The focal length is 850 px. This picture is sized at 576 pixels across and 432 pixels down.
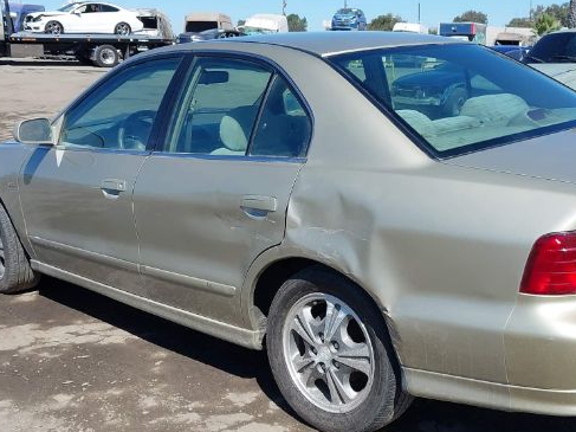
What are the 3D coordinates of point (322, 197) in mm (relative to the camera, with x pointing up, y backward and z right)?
(72, -3249, 132)

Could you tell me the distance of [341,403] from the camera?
343cm

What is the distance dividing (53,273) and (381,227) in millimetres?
2564

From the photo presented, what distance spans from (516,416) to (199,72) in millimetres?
2131

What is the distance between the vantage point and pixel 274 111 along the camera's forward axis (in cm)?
365

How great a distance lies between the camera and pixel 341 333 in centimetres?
333

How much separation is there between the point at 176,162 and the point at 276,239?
780 millimetres

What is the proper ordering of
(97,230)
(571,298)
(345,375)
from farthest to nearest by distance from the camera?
(97,230)
(345,375)
(571,298)

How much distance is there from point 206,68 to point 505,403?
83.5 inches

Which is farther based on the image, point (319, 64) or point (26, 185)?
point (26, 185)

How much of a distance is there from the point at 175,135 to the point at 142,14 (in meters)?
32.1

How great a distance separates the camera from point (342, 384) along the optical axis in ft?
11.2

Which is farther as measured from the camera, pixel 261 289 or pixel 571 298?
pixel 261 289

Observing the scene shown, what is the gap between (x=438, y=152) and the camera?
3.12 m

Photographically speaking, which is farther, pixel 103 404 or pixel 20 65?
pixel 20 65

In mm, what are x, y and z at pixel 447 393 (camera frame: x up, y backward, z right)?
(-631, -2962, 566)

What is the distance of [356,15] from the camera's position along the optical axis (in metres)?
43.2

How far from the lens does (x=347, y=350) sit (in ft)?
10.9

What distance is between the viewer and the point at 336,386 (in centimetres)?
342

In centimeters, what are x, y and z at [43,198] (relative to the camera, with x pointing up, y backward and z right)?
(9, -484, -134)

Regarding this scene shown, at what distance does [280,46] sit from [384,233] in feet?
3.91

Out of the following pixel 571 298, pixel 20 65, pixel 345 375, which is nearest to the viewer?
pixel 571 298

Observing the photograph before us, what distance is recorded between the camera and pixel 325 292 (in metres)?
3.31
